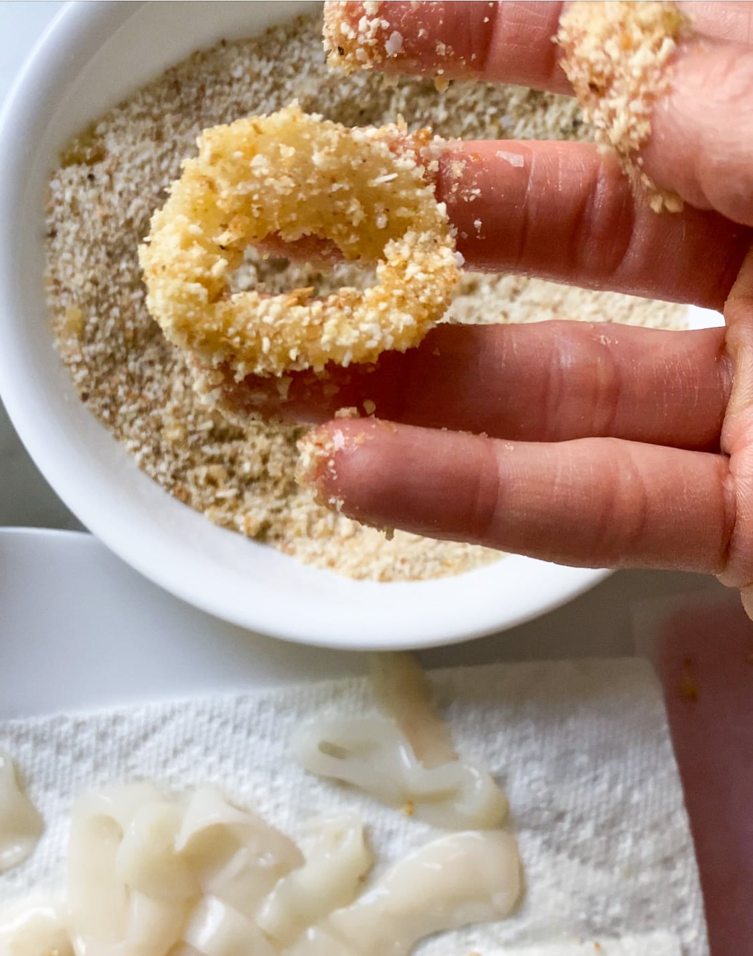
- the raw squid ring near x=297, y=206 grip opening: 4.2 cm
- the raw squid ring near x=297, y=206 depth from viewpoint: 19.3 cm
